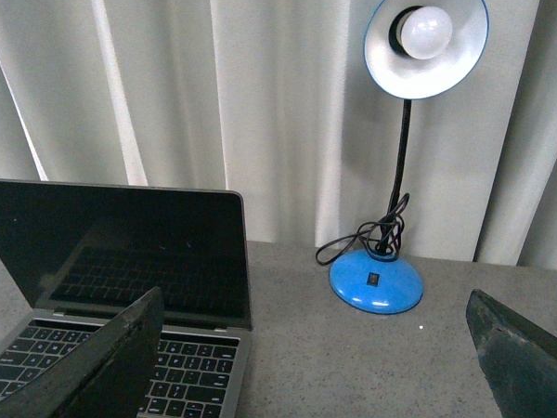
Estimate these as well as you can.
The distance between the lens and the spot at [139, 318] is 3 inches.
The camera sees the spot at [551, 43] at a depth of 18 inches.
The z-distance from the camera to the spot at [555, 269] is 24 inches.
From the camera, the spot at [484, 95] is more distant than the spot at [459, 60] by 4 inches.
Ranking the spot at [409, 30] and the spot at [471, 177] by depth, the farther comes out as the spot at [471, 177].
